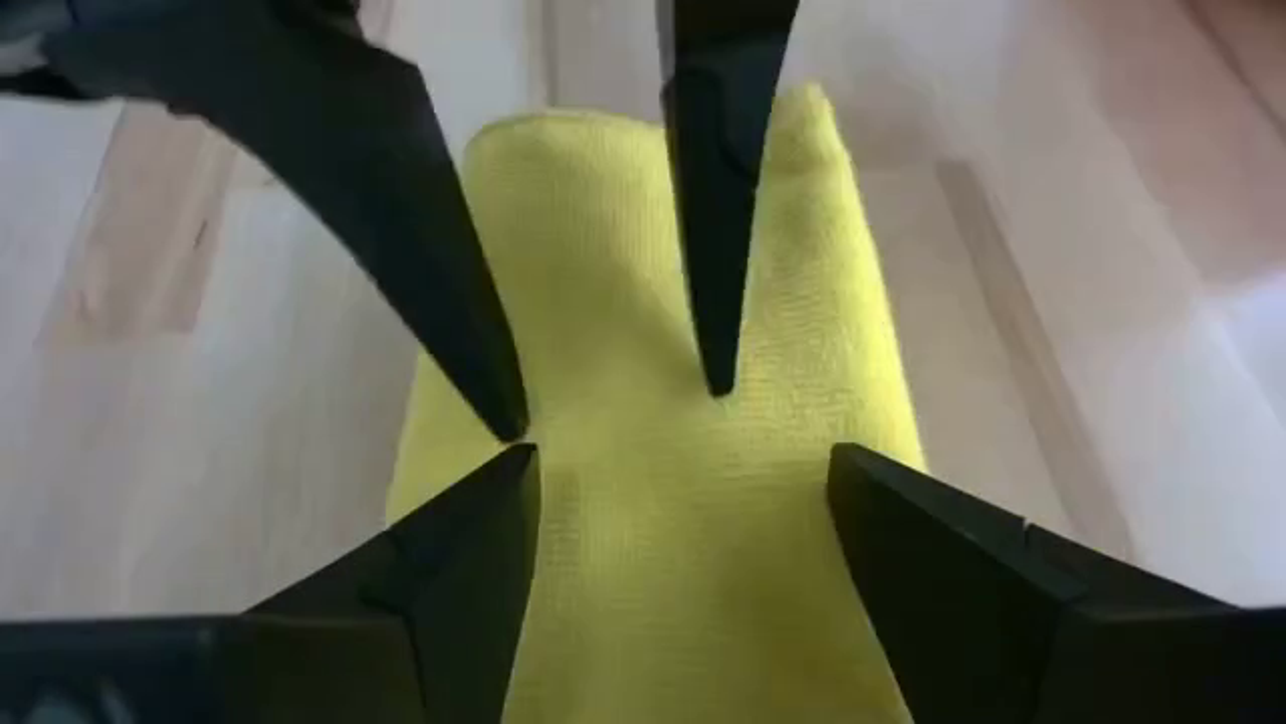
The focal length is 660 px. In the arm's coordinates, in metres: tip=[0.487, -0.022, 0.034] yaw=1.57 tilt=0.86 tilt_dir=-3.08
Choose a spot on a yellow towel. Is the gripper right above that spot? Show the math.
Yellow towel: pixel (698, 624)
Where the gripper would land: (701, 491)
Offset right in the picture ≈ -0.002 m
Offset up in the picture ≈ -0.022 m
Picture right, in the arm's axes = (cos(yaw), sin(yaw)) = (cos(1.57), sin(1.57)) = (0.001, 1.000)
Picture up, in the arm's axes = (-sin(yaw), cos(yaw)) = (-1.000, 0.001)
Move = offset right × picture right + offset up × picture up = -0.002 × (0.001, 1.000) + (-0.022) × (-1.000, 0.001) = (0.022, -0.002) m
Target = tip + move = (0.487, -0.022) + (0.022, -0.002) = (0.509, -0.024) m
Length of the move = √(0.022² + (-0.002)²) = 0.022 m
Lined up (within 0.02 m)? 0.022 ≥ 0.02, so no
